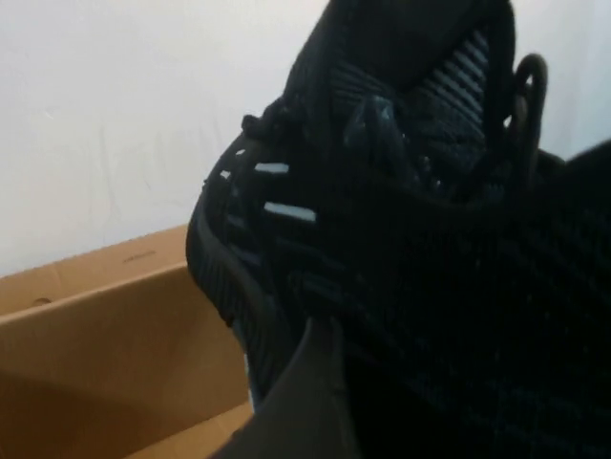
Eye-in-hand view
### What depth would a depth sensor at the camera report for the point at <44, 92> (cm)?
~49.5 centimeters

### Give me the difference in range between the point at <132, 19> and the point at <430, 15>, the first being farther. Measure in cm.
~40.2 centimeters

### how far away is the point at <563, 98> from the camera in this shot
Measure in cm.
~96.2 centimeters

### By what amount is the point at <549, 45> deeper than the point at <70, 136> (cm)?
~36.6 centimeters

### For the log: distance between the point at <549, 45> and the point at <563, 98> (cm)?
~11.2 centimeters

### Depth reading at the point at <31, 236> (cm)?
~53.7 centimeters

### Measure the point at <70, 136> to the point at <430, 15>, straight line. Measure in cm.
~47.1 centimeters

